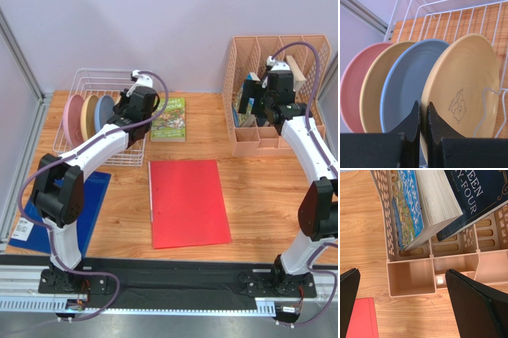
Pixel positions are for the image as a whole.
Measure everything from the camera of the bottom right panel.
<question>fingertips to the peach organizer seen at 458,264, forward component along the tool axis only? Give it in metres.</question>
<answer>The forward offset of the peach organizer seen at 458,264 from the gripper's fingertips along the gripper's pointing direction is 0.112 metres.</answer>
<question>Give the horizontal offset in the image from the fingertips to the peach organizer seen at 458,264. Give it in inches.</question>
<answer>The left/right gap between the gripper fingers and the peach organizer seen at 458,264 measures 5.0 inches right.</answer>
